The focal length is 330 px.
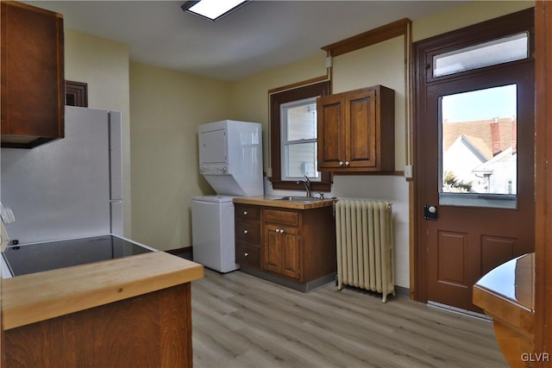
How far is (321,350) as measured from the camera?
2.24 meters

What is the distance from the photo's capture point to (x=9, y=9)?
1.00 metres

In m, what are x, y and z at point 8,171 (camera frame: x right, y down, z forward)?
(-1.45, -0.07, 1.82)

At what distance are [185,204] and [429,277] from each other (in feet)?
10.1

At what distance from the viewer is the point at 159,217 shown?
14.1 feet

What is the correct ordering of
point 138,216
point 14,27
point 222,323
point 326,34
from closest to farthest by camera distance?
point 14,27 < point 222,323 < point 326,34 < point 138,216

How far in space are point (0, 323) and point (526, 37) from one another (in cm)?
325

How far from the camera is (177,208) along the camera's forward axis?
4465 mm

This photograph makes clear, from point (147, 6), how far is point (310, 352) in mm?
2880

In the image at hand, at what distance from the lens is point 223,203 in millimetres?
3920

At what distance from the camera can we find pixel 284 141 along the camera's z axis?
427 centimetres

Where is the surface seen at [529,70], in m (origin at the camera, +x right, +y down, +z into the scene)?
(1.81, -0.82, 2.40)

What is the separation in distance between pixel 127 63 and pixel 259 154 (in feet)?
6.08

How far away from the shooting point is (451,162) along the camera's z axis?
2.83 meters

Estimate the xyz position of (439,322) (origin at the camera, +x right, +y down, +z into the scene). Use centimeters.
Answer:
(127, 108, 260)

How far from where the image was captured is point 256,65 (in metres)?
4.19

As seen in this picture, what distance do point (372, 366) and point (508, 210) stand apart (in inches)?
61.2

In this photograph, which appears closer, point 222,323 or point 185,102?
point 222,323

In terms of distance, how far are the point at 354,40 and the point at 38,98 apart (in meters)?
3.02

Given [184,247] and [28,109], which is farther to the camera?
[184,247]

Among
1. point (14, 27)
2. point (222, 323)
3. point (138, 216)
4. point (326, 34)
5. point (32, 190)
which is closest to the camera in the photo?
point (14, 27)

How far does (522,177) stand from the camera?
2.44 m

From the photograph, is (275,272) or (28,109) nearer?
(28,109)
